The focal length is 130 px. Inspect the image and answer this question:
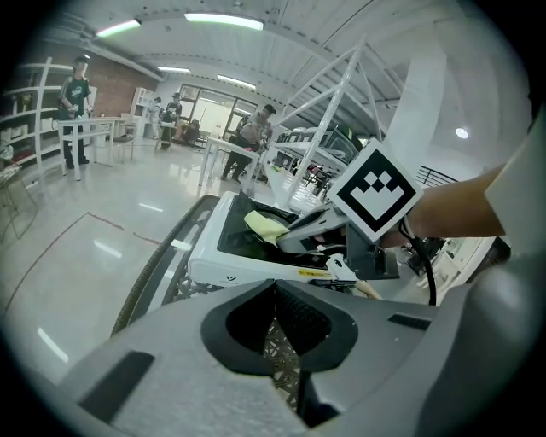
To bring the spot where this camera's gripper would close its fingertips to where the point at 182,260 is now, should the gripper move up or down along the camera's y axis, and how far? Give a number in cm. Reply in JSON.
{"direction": "down", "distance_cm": 3.6}

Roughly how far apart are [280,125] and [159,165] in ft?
8.160

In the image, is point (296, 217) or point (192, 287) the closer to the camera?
point (192, 287)

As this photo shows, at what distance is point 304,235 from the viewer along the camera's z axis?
15.7cm

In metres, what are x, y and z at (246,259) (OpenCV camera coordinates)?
(-0.038, 0.066, 0.185)

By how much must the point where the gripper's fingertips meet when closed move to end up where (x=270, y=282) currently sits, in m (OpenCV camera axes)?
(-0.009, 0.001, -0.012)

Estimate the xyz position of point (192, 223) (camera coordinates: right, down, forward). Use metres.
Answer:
(-0.216, 0.019, 0.315)

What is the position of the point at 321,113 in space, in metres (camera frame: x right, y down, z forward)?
(0.477, -1.006, 1.010)

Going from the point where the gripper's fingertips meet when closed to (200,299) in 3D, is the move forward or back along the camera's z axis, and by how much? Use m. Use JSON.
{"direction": "back", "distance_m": 0.043}

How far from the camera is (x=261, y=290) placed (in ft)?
0.280

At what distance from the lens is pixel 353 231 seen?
0.359ft

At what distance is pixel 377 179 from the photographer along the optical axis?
86 mm

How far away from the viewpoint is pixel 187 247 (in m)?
0.259

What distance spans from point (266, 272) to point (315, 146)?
0.741m

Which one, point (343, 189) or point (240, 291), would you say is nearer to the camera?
point (240, 291)

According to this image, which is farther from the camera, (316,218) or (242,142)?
(242,142)

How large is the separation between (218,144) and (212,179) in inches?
32.83

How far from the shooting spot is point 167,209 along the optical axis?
117.9cm

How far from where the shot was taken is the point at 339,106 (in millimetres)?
735

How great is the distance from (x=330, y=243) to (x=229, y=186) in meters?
2.471

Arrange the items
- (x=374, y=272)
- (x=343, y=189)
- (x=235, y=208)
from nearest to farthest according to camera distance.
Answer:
(x=343, y=189), (x=374, y=272), (x=235, y=208)

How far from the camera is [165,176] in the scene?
1.705 metres

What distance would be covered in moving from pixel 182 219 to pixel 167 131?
4.175 m

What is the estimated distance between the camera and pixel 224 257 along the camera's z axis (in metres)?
0.171

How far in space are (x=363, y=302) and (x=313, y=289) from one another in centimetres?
3.6

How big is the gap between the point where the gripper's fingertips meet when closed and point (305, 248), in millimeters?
65

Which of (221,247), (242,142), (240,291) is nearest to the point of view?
(240,291)
